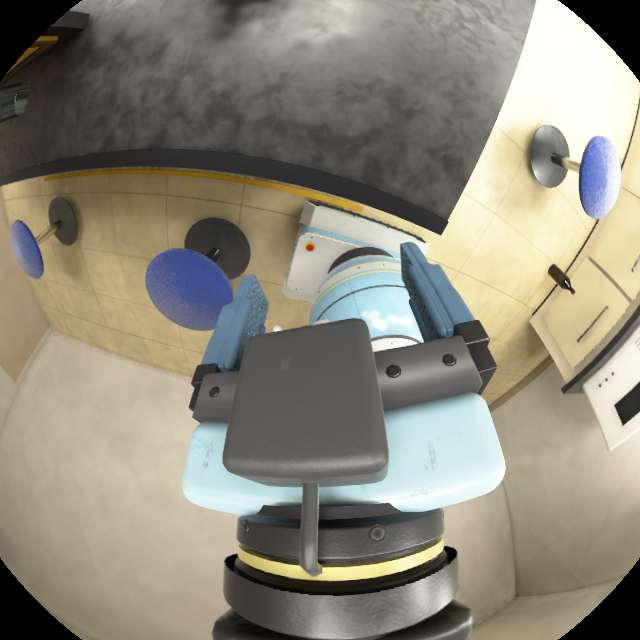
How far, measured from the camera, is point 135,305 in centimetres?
153.3

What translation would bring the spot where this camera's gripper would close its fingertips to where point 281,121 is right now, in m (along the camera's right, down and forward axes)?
(-0.059, -0.240, 0.091)

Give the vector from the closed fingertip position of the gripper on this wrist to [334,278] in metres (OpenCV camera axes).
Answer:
(0.043, -0.112, 0.657)

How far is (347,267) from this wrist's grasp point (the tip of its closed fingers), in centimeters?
68.8

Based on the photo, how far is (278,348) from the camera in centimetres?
5.5

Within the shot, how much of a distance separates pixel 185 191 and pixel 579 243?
280.9cm

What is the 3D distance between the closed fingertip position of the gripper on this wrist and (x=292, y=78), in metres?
0.294

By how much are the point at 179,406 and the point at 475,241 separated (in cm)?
277.3

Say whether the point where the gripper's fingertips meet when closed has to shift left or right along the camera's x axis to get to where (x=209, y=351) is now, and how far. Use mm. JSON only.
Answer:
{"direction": "left", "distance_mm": 60}

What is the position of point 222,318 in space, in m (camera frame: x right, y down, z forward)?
(-0.054, -0.001, 0.125)

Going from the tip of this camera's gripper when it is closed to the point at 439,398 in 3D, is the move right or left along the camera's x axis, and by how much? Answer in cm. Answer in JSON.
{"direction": "right", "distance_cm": 2.7}

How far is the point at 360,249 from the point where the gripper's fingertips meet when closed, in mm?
929

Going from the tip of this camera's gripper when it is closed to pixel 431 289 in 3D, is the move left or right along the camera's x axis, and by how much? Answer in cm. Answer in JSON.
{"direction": "right", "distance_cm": 4.5}

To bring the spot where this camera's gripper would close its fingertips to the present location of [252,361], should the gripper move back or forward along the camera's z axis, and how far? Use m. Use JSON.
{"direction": "back", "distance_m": 0.101}

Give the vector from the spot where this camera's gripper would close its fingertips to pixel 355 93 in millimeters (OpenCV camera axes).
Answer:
(41, -271, 61)

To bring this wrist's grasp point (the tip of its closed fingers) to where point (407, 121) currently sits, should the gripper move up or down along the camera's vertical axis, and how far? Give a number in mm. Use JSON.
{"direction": "up", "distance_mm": 247}

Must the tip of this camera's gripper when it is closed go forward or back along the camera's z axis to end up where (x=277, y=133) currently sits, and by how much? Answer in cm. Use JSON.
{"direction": "forward", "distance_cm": 10.3}

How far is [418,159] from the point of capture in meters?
0.278

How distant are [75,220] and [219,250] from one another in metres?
1.183

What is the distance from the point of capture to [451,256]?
4.181 ft
